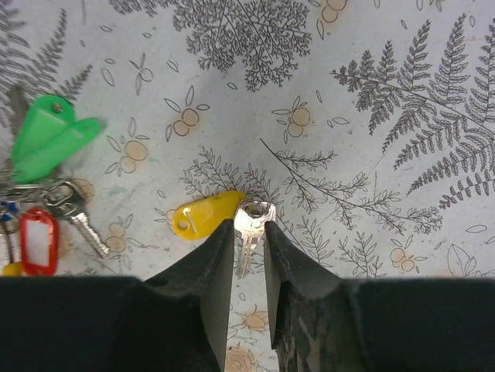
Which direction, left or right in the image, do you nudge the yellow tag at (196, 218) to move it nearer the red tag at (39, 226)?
left
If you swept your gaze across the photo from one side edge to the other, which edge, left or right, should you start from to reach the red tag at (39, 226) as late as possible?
right
